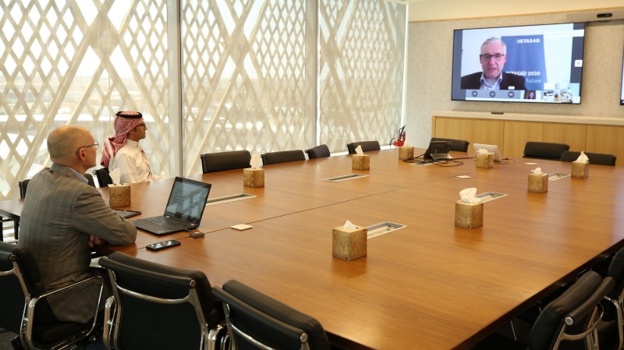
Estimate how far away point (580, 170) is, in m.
4.254
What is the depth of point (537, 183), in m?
3.648
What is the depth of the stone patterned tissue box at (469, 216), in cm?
275.4
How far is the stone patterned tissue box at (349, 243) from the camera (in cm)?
226.4
